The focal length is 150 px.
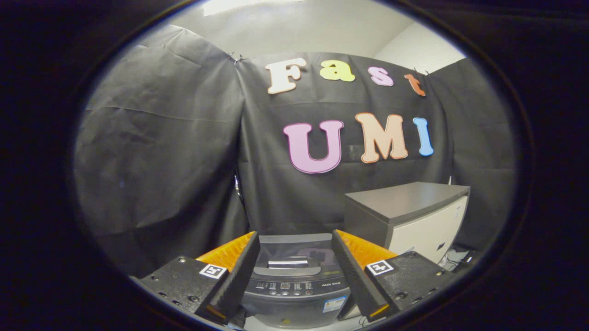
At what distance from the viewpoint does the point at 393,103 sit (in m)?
0.64

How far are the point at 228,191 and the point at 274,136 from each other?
0.35 metres

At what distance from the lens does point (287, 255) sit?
464mm

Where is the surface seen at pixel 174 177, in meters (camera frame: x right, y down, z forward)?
(-0.351, 0.020, 0.320)

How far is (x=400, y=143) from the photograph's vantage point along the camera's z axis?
63.5cm

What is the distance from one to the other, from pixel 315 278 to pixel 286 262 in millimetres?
119

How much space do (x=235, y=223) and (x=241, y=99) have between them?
25.32 inches

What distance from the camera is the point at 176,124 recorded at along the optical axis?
0.33m

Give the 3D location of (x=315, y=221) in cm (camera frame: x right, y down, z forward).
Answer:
(7.8, 26.9, 67.1)

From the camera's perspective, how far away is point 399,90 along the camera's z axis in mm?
642

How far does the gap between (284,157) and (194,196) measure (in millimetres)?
425

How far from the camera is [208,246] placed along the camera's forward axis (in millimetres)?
391

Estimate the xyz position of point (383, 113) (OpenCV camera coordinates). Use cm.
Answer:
(44.1, -34.8, 64.3)

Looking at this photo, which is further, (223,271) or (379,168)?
(379,168)

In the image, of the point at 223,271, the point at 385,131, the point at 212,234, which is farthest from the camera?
the point at 385,131

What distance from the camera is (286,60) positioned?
2.100ft

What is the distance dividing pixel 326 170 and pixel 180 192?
581 mm

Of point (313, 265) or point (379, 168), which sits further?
point (379, 168)

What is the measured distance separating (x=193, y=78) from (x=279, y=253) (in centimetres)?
82.9

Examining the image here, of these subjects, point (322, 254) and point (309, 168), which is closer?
point (322, 254)

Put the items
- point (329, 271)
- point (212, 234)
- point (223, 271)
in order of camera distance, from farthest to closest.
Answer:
1. point (212, 234)
2. point (329, 271)
3. point (223, 271)

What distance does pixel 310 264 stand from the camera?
40.5 centimetres

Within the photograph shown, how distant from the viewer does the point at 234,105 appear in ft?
1.86
